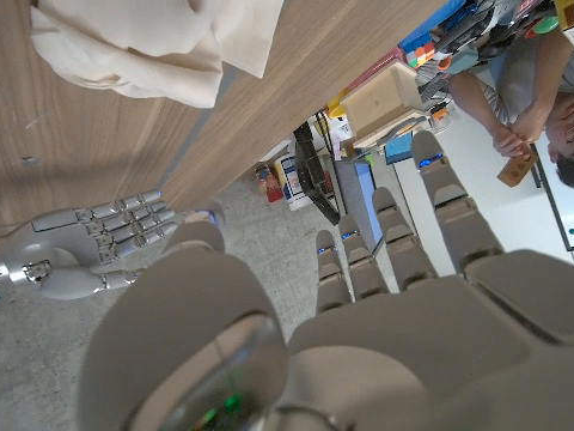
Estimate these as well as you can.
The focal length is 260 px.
1. Looking at this photo, what's the depth of the spot at pixel (384, 82) in cm?
56.4 cm
2. is the spot at pixel (28, 66) further away than 20 cm from cam
yes
3. Checking: how far is the spot at pixel (337, 65) from my camera right now in cm?
45.0 cm
4. In this photo, does the spot at pixel (179, 132) lie less than 20 cm from the point the shot was taken from?
no
5. Can you tell how far the spot at pixel (144, 52) is from the camera in cm?
21.0 cm
6. Which one is deeper in the image, the spot at pixel (255, 242) or the spot at pixel (22, 107)?
the spot at pixel (255, 242)
